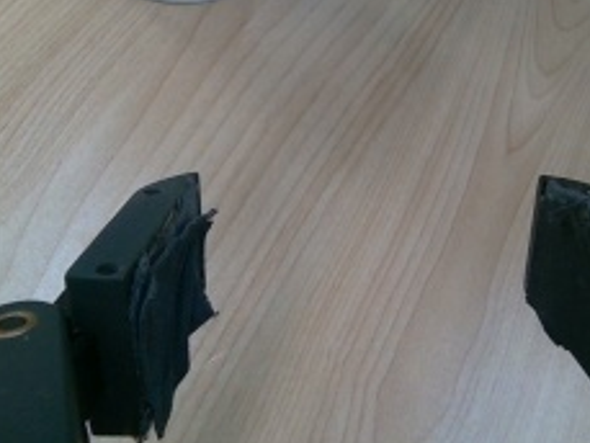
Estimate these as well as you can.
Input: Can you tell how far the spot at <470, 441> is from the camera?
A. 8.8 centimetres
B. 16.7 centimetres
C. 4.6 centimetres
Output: B
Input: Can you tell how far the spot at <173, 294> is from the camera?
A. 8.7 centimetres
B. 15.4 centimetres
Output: A
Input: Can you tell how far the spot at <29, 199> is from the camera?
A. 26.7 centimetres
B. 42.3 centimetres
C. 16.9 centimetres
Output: C
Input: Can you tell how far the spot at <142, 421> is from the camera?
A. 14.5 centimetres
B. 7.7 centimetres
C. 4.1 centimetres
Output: B
